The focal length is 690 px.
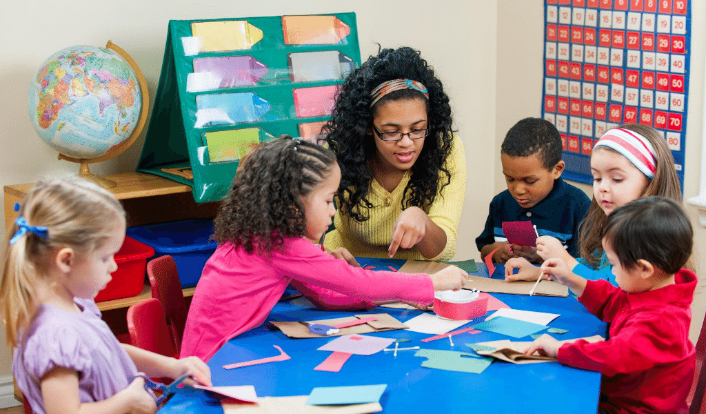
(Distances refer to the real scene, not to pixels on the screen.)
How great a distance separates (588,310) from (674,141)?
54.4 inches

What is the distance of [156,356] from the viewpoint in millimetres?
1414

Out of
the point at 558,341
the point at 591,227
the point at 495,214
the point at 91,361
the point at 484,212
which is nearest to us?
the point at 91,361

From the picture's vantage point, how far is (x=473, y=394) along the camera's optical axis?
1.26 metres

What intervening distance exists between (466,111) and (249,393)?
2.81 meters

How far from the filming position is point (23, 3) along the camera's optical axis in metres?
2.69

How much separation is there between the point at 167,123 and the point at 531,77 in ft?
6.16

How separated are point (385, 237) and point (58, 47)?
155 centimetres

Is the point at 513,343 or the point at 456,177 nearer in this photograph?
the point at 513,343

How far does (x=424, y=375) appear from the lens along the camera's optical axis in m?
1.35

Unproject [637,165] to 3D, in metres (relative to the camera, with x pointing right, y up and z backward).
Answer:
(0.75, 0.11, -1.81)

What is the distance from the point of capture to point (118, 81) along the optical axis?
2.45m

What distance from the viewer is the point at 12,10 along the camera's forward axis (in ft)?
8.77

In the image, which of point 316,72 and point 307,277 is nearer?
point 307,277

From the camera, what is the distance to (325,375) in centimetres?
137

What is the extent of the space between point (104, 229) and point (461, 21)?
113 inches

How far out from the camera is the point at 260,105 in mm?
2734

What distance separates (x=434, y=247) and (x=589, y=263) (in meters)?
0.46

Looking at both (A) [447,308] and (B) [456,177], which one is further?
(B) [456,177]

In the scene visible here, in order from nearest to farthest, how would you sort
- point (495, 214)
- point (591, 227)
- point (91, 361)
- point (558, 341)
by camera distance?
1. point (91, 361)
2. point (558, 341)
3. point (591, 227)
4. point (495, 214)

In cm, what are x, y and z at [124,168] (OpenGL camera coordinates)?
(-98, 16, -295)

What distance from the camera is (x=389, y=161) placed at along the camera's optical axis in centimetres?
228

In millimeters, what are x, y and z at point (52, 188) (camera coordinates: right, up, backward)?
(-527, 32, -1205)
